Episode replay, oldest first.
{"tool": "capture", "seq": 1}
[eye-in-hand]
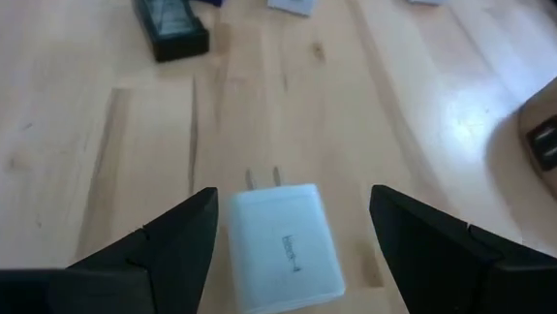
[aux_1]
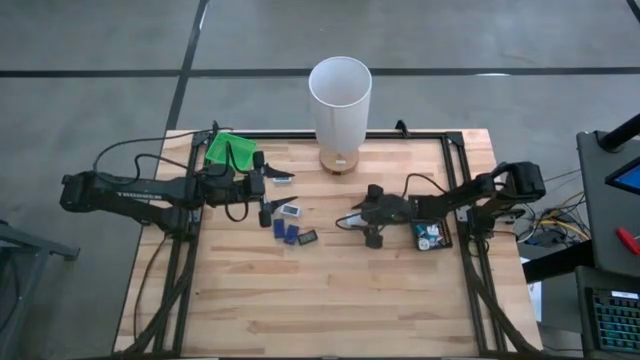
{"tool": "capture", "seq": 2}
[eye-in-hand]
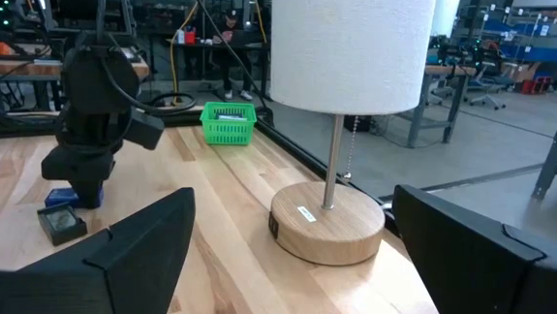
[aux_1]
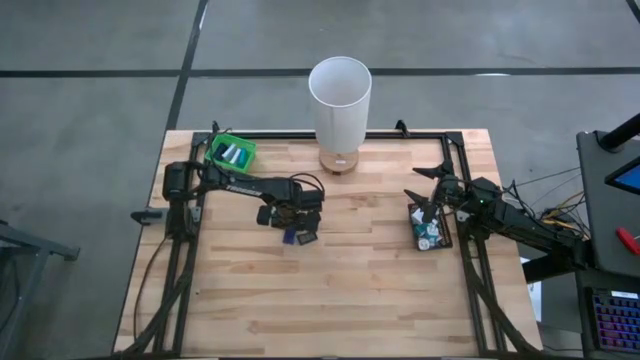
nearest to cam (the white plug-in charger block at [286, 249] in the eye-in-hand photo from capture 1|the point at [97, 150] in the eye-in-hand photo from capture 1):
the white plug-in charger block at [286, 249] in the eye-in-hand photo from capture 1
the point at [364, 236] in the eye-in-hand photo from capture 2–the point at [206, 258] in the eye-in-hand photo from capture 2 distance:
172 mm
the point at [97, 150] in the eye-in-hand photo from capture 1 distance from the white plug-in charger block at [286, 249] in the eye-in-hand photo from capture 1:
105 mm
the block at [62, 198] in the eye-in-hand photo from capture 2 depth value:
391 mm
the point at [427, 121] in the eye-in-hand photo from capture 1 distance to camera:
205 mm
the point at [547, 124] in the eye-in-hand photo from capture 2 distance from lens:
4577 mm
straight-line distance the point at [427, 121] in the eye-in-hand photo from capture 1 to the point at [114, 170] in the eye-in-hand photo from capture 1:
186 mm
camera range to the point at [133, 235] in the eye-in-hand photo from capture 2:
70 mm
